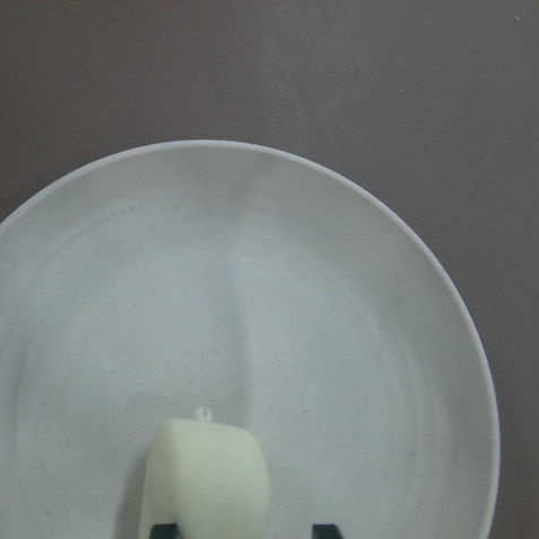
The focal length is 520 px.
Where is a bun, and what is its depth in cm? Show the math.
Position in the image: (209, 473)
Opposite edges: (145, 473), (268, 473)
Size in the image = 268 - 145 = 123 px
Physical size ≈ 4.3 cm
Distance from the camera = focal length × physical size / size in the image = 520 × 4.3 / 123 = 18.2 cm
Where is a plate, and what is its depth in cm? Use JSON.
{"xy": [209, 258], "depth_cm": 21.2}
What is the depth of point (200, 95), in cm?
24.1
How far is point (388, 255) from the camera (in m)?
0.207
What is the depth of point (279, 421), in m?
0.202
